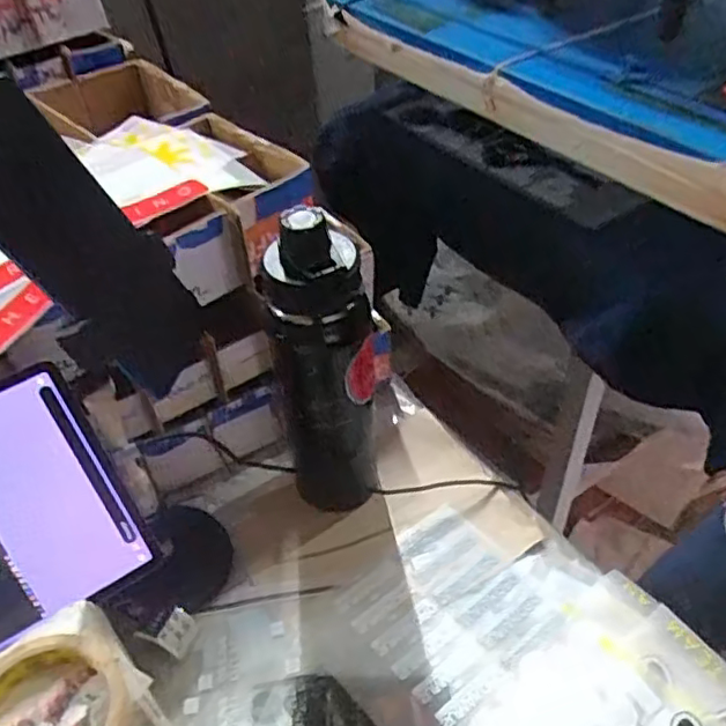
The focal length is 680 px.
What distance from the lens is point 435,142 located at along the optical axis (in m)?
0.848

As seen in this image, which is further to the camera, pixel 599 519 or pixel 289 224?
pixel 599 519

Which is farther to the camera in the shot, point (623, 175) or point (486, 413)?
point (486, 413)

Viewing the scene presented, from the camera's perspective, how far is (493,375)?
1.352m

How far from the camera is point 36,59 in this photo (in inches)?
30.40

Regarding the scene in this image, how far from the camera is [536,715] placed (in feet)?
1.578

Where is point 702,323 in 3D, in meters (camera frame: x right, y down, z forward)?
(0.313, -0.036, 0.643)

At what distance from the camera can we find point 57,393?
45.4 cm

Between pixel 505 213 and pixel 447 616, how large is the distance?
0.429m

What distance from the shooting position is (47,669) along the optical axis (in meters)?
0.402

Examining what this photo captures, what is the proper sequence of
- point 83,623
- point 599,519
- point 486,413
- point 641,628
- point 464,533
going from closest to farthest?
point 83,623 → point 641,628 → point 464,533 → point 486,413 → point 599,519

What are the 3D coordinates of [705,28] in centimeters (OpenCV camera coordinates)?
(34.1, -33.1, 72.3)

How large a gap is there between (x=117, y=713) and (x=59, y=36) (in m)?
0.711

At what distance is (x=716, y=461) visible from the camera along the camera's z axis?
0.655 m

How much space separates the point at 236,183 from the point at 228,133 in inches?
3.82

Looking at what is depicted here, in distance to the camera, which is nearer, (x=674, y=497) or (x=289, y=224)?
(x=289, y=224)

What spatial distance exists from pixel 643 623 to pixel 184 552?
1.221 ft

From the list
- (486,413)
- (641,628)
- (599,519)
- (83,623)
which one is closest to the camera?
(83,623)

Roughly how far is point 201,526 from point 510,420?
32.87 inches

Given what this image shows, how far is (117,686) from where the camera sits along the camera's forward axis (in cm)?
38.4

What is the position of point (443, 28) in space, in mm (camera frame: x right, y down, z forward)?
(82, -342, 743)

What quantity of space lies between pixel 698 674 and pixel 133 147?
0.628 m

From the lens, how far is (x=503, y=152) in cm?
82.5
